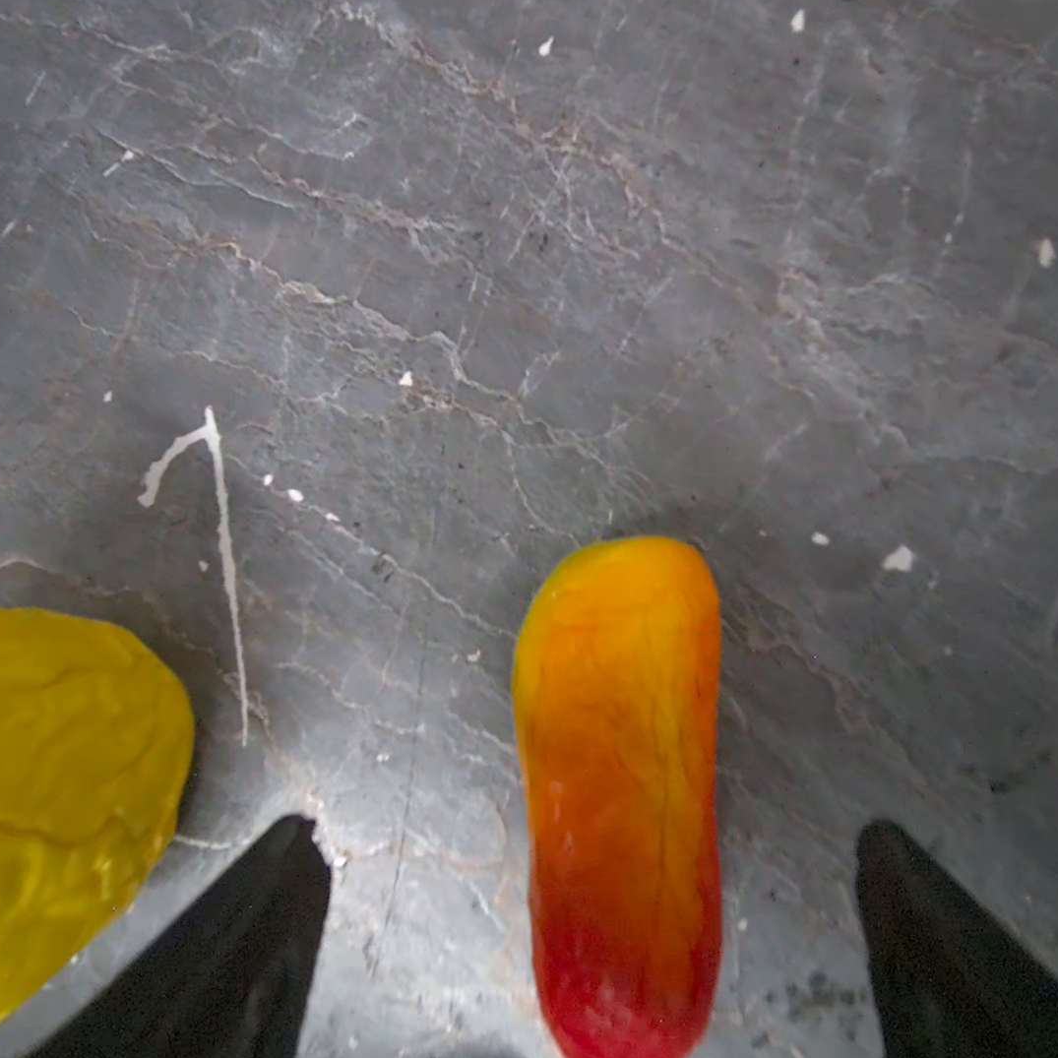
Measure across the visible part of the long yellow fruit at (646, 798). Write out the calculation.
Physical size ≈ 3.1 cm
Endpoints: (528, 799), (714, 798)
Size in the image = sqrt((714 - 528)^2 + (799 - 798)^2) = 186 px
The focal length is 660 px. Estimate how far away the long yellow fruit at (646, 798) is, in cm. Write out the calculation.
Distance = focal length * physical size / size in the image = 660 * 3.1 / 186 = 11.0 cm
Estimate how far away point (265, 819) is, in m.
0.140
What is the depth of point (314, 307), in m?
0.150
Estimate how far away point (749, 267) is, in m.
0.143
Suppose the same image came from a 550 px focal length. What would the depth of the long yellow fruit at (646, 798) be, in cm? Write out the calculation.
Distance = focal length * physical size / size in the image = 550 * 3.1 / 186 = 9.2 cm
